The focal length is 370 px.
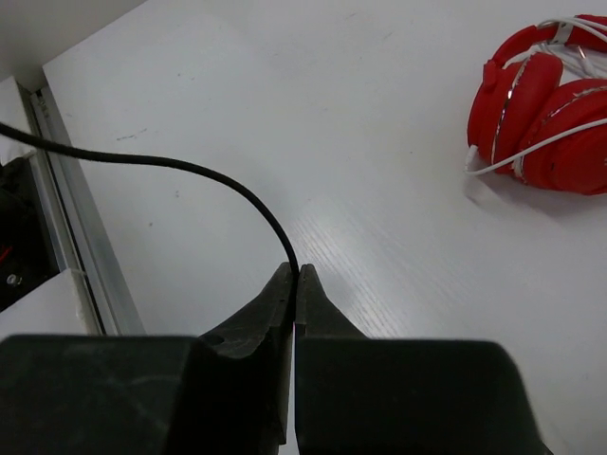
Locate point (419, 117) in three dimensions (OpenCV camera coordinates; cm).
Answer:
(10.4, -10.4, 35.9)

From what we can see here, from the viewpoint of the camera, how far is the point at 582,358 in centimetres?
24.0

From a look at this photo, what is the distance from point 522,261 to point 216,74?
39.5 centimetres

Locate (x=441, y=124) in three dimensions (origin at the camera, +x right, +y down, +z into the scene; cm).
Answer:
(12.2, -9.4, 35.0)

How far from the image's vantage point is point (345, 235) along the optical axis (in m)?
0.32

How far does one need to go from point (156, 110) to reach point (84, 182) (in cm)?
12.0

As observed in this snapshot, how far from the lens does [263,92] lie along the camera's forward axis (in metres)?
0.43

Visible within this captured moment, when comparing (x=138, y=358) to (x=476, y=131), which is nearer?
(x=138, y=358)

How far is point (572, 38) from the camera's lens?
0.34 m

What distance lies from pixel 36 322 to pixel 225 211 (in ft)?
0.66

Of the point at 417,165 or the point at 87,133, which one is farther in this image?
the point at 87,133

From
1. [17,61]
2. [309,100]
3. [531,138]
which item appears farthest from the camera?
[17,61]

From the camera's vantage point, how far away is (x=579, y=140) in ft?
0.78

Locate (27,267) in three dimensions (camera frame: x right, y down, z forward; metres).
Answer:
(-0.291, 0.044, 0.376)

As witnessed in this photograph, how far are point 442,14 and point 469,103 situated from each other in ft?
0.46

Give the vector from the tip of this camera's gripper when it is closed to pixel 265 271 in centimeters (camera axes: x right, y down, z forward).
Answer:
(-3.4, 2.1, 17.2)

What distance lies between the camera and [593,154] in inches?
9.51

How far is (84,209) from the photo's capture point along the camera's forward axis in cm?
41.2

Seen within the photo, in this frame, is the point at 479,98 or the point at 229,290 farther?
the point at 229,290

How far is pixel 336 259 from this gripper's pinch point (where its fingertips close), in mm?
164

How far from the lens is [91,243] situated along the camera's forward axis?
386 mm

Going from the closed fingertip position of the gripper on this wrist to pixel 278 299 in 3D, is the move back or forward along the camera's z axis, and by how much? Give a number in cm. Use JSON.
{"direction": "back", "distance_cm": 4.5}

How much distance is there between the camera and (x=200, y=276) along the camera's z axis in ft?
1.09

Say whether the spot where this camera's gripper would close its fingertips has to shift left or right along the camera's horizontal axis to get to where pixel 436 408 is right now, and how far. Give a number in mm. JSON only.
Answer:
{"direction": "right", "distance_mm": 16}

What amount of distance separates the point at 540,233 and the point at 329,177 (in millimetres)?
180

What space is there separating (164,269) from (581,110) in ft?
1.15

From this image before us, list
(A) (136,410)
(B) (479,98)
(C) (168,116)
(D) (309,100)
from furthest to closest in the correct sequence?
1. (C) (168,116)
2. (D) (309,100)
3. (B) (479,98)
4. (A) (136,410)
